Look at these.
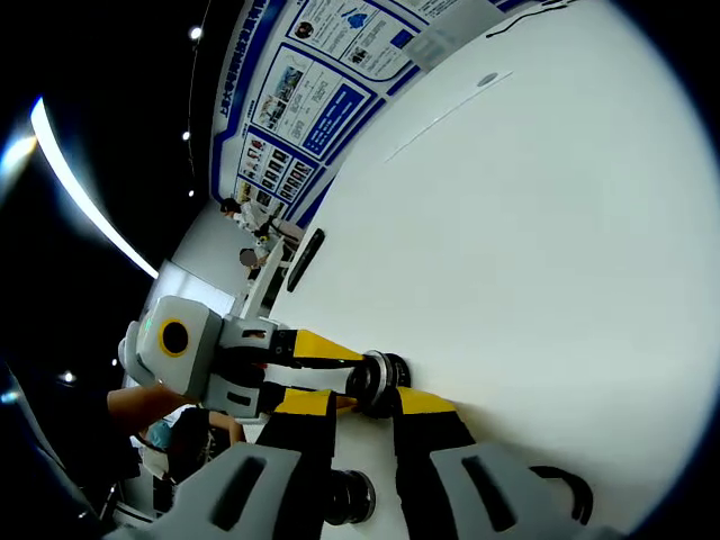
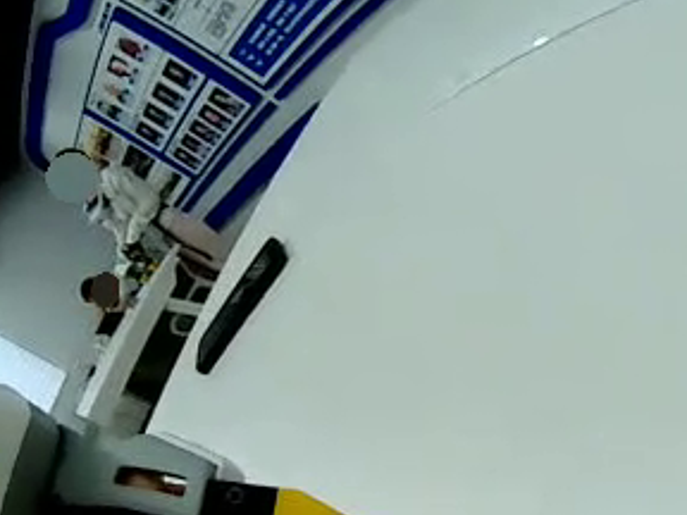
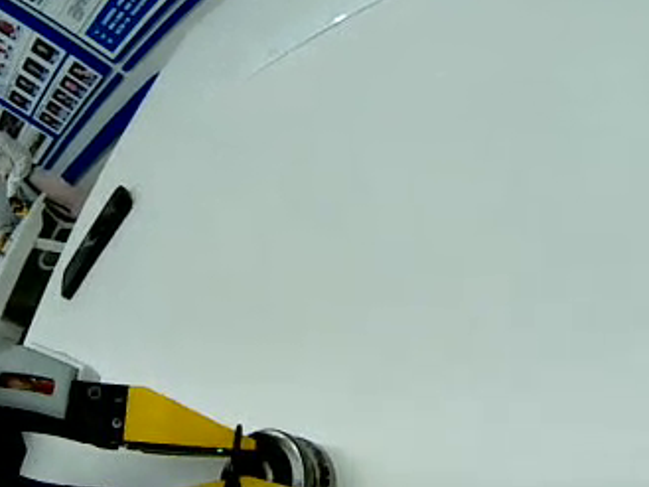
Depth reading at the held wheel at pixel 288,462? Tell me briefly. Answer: Its depth is about 4.9 in.
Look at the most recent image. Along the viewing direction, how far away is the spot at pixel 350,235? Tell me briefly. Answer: Depth: 7.7 in.
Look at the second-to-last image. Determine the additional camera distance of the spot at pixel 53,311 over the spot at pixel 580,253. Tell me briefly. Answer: The gap is 136.8 in.
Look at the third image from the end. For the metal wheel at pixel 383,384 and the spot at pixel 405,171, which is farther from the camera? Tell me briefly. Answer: The spot at pixel 405,171 is farther.
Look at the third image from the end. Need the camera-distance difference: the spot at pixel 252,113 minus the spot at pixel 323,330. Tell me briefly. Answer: About 65.5 in further away.
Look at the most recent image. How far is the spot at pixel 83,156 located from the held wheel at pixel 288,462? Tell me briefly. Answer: I'd say 140.0 in.
